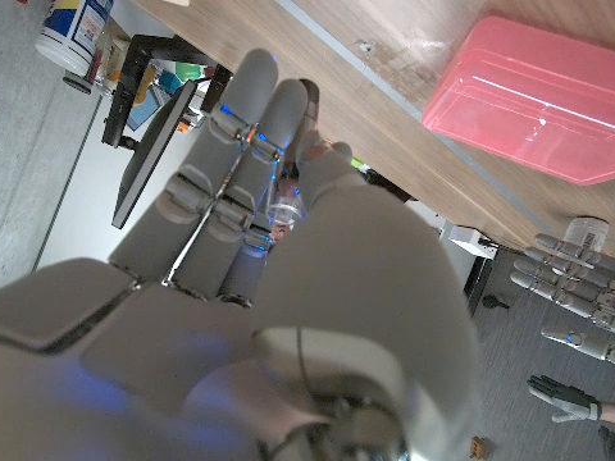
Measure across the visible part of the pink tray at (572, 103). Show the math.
Actual span ≈ 12.8 cm
Edges: (549, 173), (589, 43)
Apparent span = √((589 - 549)² + (173 - 43)²) = 136 px
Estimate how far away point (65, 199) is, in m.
1.939
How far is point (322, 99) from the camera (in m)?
0.519
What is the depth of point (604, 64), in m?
0.235
